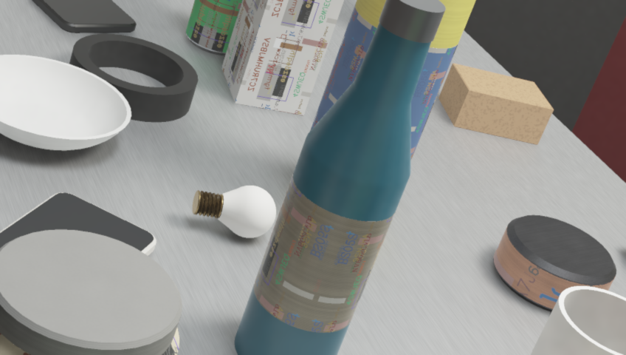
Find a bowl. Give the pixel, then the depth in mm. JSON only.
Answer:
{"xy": [57, 104], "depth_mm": 887}

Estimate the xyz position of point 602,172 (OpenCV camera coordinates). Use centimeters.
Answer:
(26.7, -0.4, 111.9)

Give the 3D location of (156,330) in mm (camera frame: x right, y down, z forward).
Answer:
(-63, 62, 489)

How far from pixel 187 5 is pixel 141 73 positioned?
0.596 feet

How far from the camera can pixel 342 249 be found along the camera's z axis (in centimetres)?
64.9

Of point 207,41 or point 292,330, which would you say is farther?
point 207,41

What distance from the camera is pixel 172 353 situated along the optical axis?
510 millimetres

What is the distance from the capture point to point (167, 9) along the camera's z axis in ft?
3.697

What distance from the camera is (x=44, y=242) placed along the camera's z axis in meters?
0.518

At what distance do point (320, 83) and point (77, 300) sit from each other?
2.047 ft

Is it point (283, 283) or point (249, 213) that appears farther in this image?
point (249, 213)

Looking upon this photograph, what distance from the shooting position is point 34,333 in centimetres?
46.8

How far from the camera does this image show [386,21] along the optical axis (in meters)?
0.611

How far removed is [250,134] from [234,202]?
164 millimetres

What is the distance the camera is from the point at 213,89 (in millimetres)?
1008

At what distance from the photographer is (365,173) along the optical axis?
2.064 ft

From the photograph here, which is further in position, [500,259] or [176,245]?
[500,259]

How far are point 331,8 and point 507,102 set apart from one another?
0.707 feet
